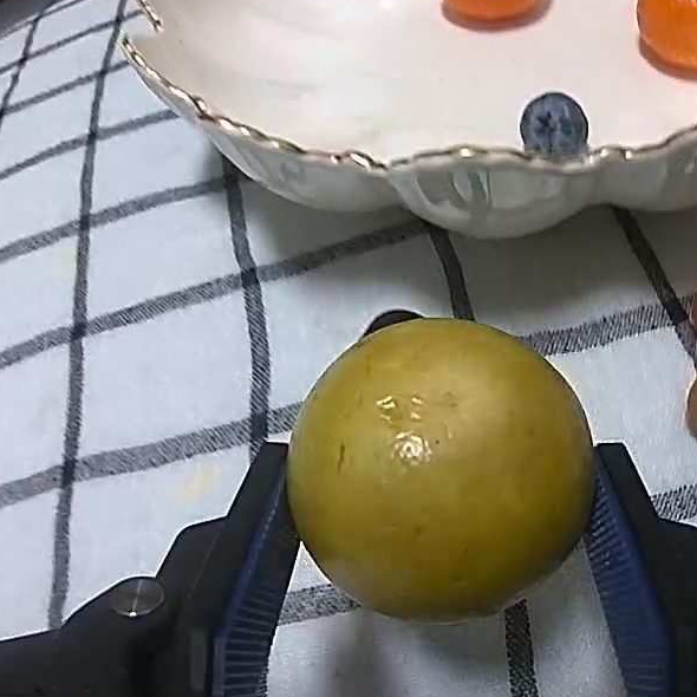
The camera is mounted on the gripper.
How wide do my fingers need to spread to hold the large green-yellow fruit?
43 mm
Tell which is farther away: the checked cloth or the white scalloped bowl.
The white scalloped bowl
In the actual world, the white scalloped bowl at 301,36 is how far from the checked cloth at 65,323?
154 mm
